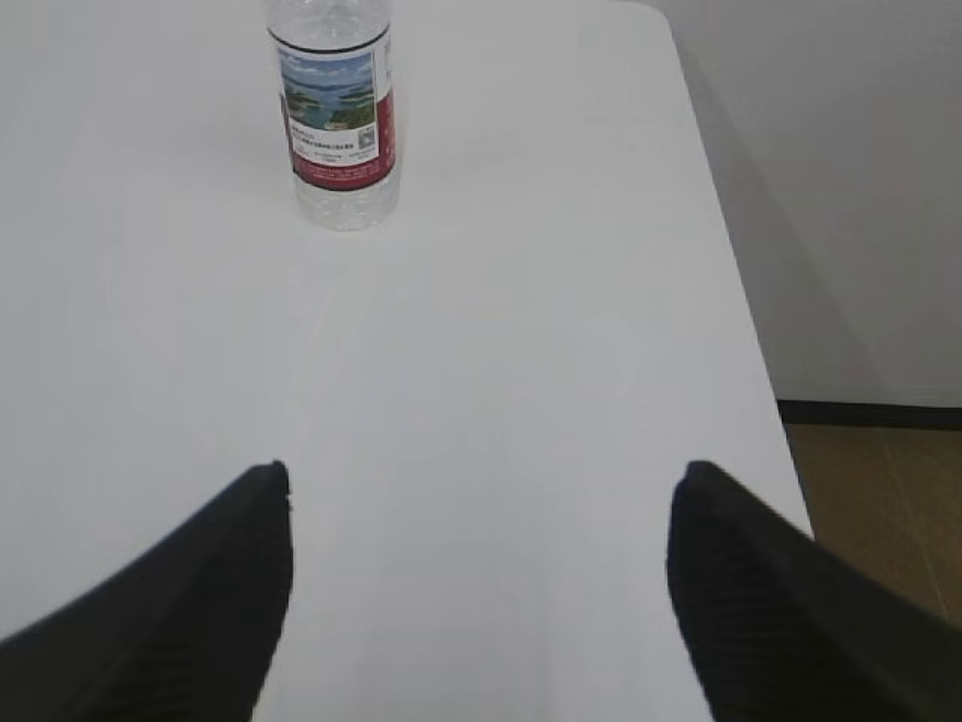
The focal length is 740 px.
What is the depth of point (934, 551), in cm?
121.3
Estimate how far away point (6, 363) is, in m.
0.387
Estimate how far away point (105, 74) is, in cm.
53.9
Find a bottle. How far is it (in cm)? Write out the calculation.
Pixel: (335, 113)
Edge pixels: (283, 116), (394, 109)
Size in the image = sqrt((394 - 283)^2 + (116 - 109)^2) = 111 px
Actual size ≈ 6.1 cm
Depth = focal length * actual size / size in the image = 740 * 6.1 / 111 = 40.7 cm
